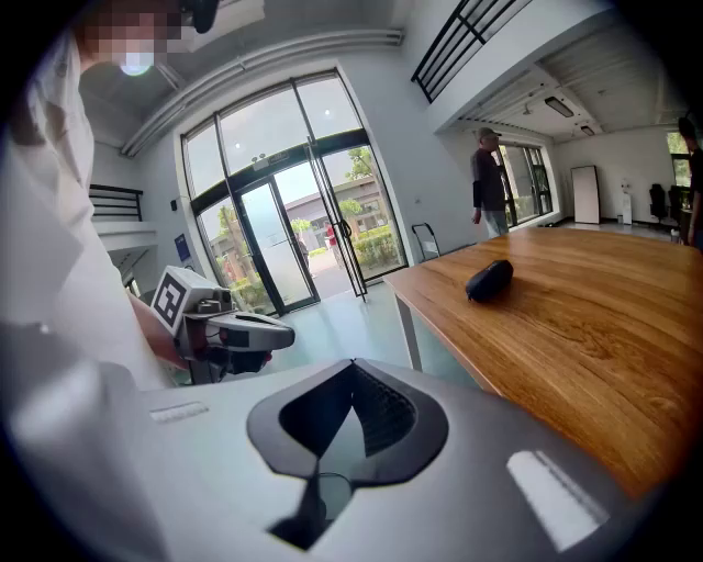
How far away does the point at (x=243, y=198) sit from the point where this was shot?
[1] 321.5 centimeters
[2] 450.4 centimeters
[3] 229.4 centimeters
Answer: 3
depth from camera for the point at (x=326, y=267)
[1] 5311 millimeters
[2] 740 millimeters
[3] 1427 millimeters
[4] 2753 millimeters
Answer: 4
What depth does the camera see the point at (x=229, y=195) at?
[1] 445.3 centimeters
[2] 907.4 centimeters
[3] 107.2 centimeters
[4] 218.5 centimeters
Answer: 4
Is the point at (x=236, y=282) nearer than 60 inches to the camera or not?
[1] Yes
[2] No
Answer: 2
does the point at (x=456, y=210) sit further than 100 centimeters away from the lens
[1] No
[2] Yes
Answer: 2
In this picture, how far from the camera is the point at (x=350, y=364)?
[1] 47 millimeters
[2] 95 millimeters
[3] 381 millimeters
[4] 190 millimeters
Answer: 2
